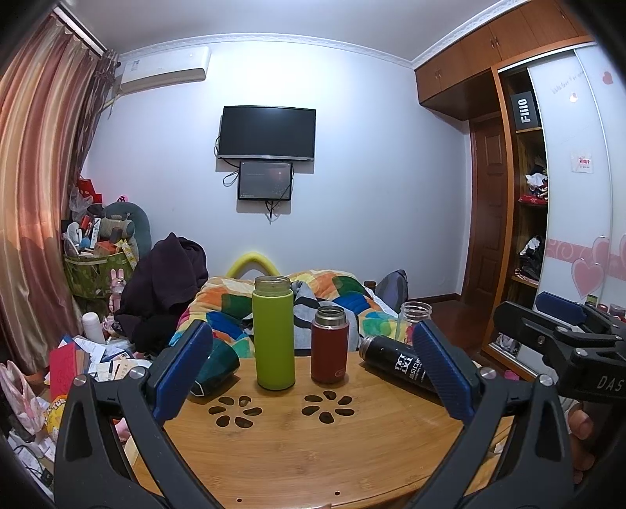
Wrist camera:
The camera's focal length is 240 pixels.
| object width the tall green cup at (272,296) (metres) | 0.059 |
| the tall green cup at (272,296) distance from viewpoint (metres) | 0.327 |
